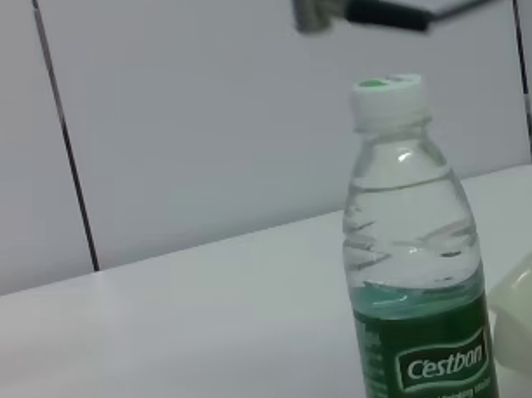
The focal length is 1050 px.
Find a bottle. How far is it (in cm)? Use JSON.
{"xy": [412, 252], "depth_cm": 44.0}
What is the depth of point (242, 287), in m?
0.769
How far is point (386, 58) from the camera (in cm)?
92.8
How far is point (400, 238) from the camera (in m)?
0.441
